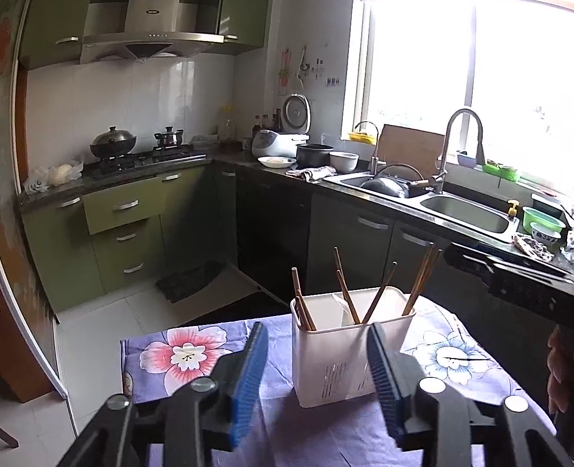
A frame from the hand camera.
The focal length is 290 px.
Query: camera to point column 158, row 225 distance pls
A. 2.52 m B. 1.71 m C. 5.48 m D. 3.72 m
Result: B
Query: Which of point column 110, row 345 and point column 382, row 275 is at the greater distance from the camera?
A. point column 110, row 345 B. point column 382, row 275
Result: A
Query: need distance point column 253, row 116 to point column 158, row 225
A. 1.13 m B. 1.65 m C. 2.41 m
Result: A
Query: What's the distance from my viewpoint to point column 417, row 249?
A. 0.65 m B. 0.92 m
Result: B
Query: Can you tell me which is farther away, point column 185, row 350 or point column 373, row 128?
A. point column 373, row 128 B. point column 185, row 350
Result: A
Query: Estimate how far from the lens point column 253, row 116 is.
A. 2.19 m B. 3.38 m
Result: A
